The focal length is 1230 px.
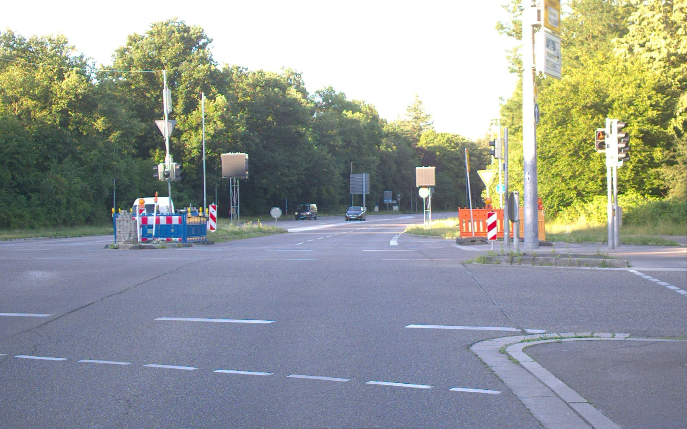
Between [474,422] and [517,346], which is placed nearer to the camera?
[474,422]

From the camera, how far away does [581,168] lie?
59.8 metres

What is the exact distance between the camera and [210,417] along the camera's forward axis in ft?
26.9

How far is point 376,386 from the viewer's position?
9.39 meters

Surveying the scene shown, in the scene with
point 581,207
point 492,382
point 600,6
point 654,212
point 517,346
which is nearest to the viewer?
point 492,382

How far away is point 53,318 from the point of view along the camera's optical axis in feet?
48.8

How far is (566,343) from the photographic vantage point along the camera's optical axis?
1208cm

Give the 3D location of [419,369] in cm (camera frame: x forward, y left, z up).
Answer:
(1028, -66, -133)

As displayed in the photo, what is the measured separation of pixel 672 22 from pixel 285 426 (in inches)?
2354

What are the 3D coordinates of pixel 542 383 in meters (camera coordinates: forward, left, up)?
(9.67, -1.59, -1.36)

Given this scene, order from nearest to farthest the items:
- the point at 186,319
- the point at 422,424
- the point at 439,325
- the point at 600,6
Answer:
the point at 422,424, the point at 439,325, the point at 186,319, the point at 600,6

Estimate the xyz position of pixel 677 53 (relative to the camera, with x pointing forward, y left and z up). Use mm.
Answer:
(63221, -17363, 8030)

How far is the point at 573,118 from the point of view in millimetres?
61745

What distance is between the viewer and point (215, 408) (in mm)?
8589

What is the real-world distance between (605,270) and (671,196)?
42236 mm

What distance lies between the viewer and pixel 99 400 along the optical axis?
355 inches

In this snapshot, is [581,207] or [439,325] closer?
[439,325]

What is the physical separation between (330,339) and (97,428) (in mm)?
4805

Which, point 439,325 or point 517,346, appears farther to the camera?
point 439,325

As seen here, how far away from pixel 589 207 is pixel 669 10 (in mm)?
14534

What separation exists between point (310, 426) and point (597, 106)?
55955 mm

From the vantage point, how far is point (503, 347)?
11.9 metres

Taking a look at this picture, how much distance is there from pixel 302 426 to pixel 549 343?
4.85 m
